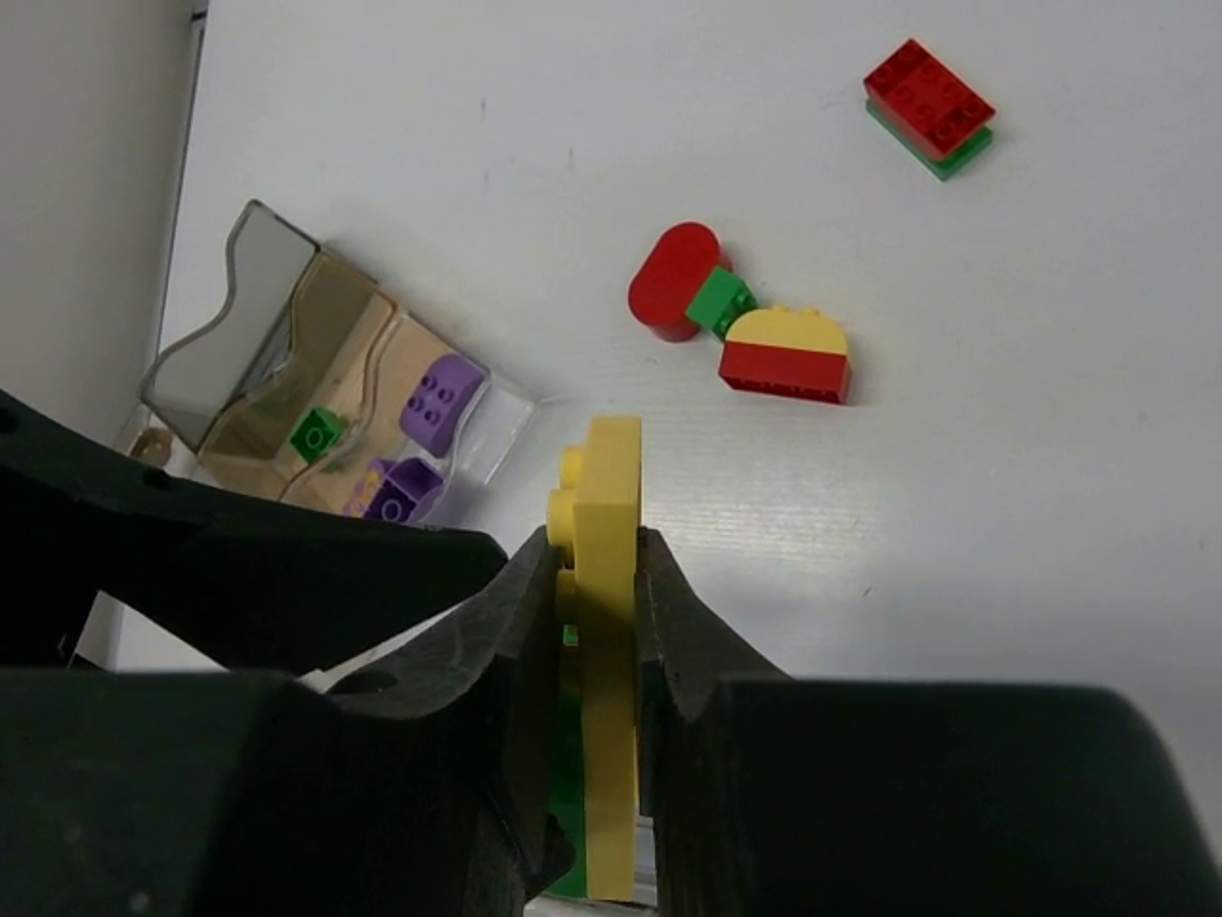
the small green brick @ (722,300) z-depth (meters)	0.400
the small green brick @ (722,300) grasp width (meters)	0.025
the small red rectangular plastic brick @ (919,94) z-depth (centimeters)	38.3
